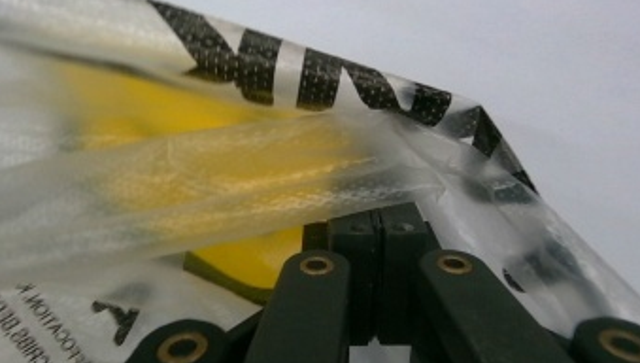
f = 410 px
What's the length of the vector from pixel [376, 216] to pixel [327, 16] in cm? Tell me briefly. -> roughly 8.9 cm
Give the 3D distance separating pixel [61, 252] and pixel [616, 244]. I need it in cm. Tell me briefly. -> Approximately 13.9 cm.
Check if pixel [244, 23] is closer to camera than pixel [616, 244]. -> No.
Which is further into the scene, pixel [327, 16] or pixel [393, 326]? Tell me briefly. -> The more distant is pixel [327, 16].
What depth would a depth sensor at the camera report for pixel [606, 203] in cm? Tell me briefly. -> Roughly 10.6 cm from the viewpoint.
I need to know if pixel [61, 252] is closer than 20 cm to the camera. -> Yes.
